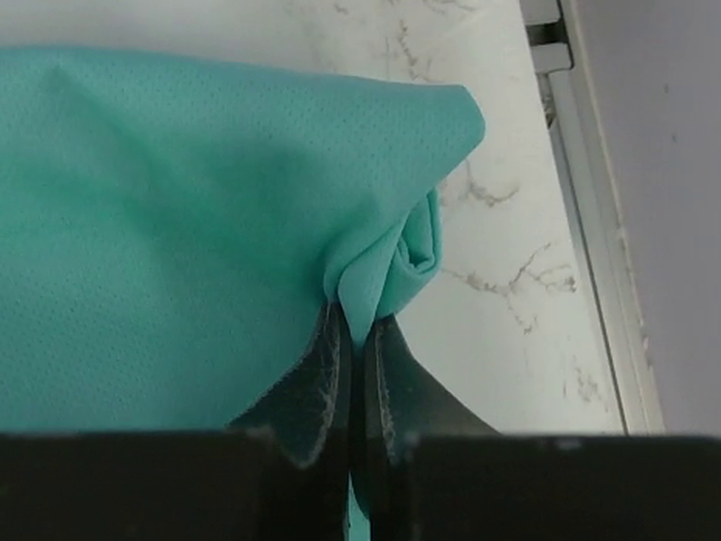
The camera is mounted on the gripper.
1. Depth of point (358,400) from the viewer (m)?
0.093 m
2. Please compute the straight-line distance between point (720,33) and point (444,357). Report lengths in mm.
148 mm
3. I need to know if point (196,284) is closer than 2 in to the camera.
nope
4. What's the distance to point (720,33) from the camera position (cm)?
20.3 cm
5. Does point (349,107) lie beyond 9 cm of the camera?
yep
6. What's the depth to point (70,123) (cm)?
12.8 cm
